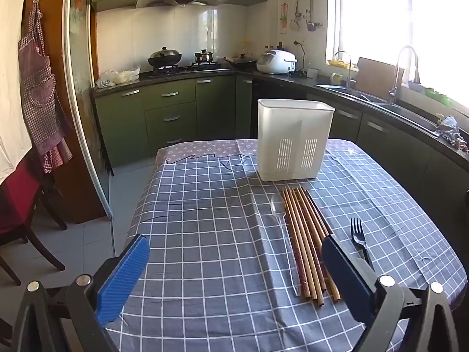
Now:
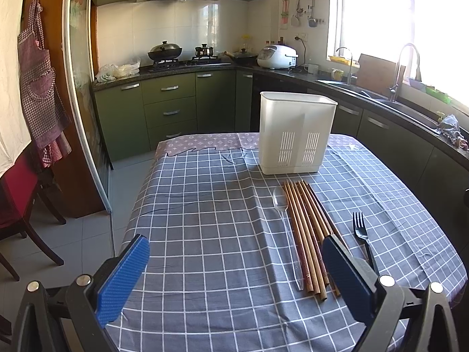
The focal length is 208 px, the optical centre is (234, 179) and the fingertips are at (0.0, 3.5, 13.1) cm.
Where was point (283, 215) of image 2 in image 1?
[280, 222]
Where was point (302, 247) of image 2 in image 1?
[300, 253]
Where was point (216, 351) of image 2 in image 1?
out of view
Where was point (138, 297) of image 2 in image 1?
[138, 303]
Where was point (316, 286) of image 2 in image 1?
[313, 292]
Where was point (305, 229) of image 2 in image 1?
[302, 235]
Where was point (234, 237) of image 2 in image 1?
[232, 244]
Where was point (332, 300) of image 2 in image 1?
[329, 306]
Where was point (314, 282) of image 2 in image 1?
[311, 288]
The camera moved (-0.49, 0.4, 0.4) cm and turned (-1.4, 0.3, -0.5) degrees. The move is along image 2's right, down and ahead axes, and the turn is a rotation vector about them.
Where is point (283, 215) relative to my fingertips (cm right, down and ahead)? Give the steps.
In image 1: (280, 222)
Lens distortion: small
Without the rotation = (280, 222) rotated by (1.4, -0.3, 0.5) degrees = (278, 217)
Disparity in x = 278 - 283 = -5 px, too small to triangulate
Depth ≈ 32.7 cm
Right of the camera ≈ 7.8 cm
Down from the camera ≈ 5.9 cm
Offset = (right, down, depth) - fingertips = (7.8, 5.9, 32.7) - (0.0, 3.5, 13.1) = (7.8, 2.4, 19.6) cm
Would the fingertips close on that exact spot? no
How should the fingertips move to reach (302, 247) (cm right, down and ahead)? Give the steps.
In image 1: (300, 253)
Lens distortion: small
Without the rotation = (300, 253) rotated by (1.4, -0.3, 0.5) degrees = (298, 248)
Disparity in x = 298 - 302 = -4 px, too small to triangulate
Depth ≈ 26.9 cm
Right of the camera ≈ 9.5 cm
Down from the camera ≈ 9.6 cm
Offset = (right, down, depth) - fingertips = (9.5, 9.6, 26.9) - (0.0, 3.5, 13.1) = (9.5, 6.1, 13.8) cm
Would the fingertips close on that exact spot? no
